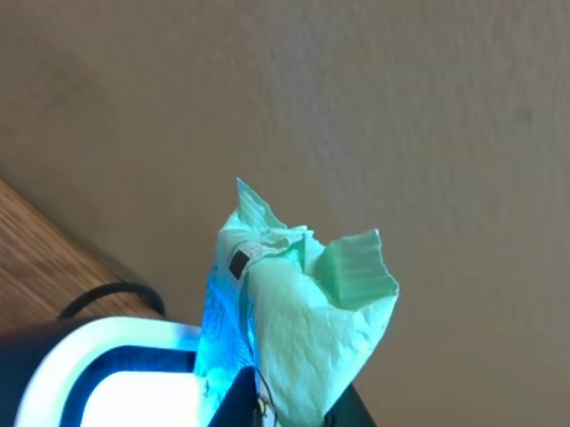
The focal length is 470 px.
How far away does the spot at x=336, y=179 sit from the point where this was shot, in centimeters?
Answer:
18.6 cm
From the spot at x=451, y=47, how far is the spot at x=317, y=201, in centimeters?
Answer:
7.8 cm
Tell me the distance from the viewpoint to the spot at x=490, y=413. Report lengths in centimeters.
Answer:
29.4 cm
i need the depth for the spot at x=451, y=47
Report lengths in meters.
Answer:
0.146 m
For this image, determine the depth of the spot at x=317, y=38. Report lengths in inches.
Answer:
5.9 in
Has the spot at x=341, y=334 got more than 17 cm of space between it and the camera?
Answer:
no
